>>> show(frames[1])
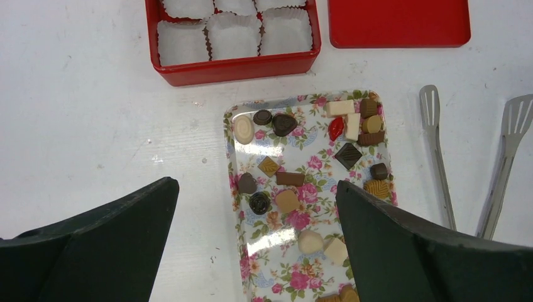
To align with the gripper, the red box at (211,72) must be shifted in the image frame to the right.
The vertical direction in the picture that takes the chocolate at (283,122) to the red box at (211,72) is up.
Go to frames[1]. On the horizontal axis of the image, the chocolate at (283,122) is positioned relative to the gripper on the right.
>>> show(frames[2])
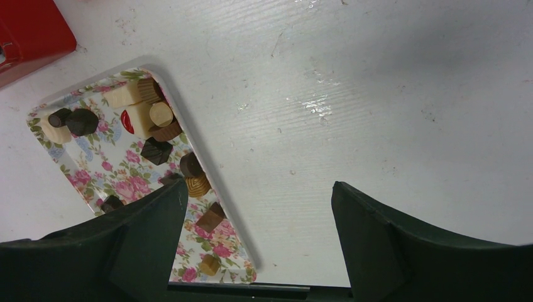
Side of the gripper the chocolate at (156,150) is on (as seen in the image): left
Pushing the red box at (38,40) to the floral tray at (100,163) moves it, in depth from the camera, farther
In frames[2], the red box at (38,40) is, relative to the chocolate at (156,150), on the left.
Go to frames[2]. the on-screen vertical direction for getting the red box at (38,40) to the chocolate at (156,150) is down
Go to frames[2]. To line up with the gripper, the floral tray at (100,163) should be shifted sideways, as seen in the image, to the right.
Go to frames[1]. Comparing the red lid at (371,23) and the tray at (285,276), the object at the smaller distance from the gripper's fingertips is the tray.
